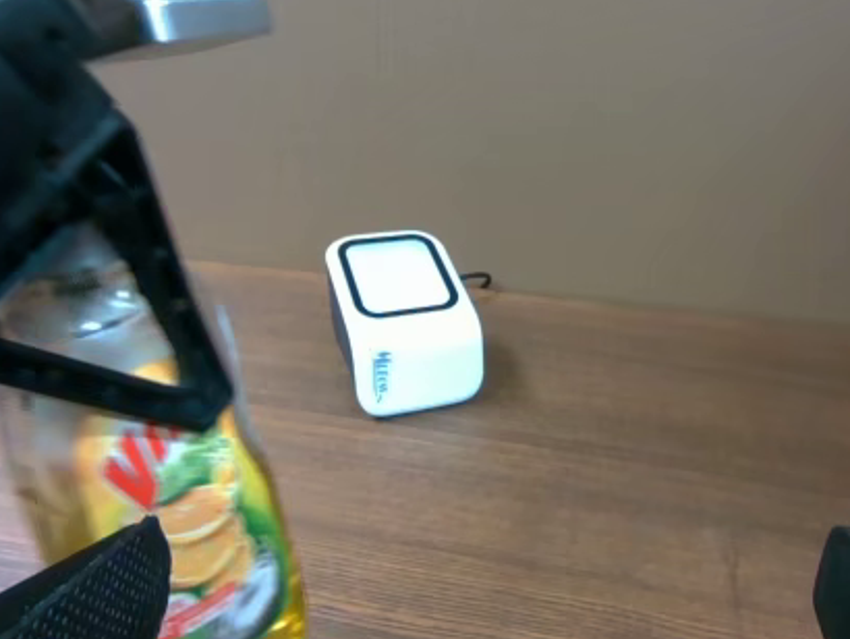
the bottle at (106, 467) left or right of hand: left
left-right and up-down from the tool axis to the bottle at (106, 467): left: 96 mm, then down: 33 mm
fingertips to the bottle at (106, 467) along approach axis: 62 mm
